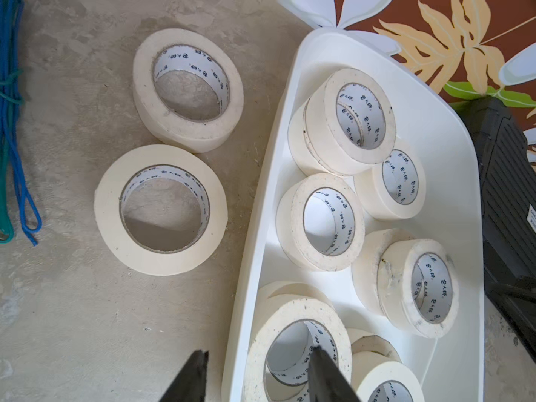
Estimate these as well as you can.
<question>Along the approach direction, how far is the art tape at <321, 187> past the fingertips? Give it in cm.</question>
<answer>23.7</answer>
<question>would 52 centimetres of forward travel leave the gripper short of the larger-looking roll at <341, 131></question>
<answer>No.</answer>
<question>Relative to the gripper's current aim, how far over and up or down is the larger-looking roll at <341, 131>? Give it in cm. Count right and up as positive.</question>
<answer>[+9.2, +4.4]</answer>
<question>so is the art tape at <321, 187> left of the tool tip or what</question>
<answer>No.</answer>
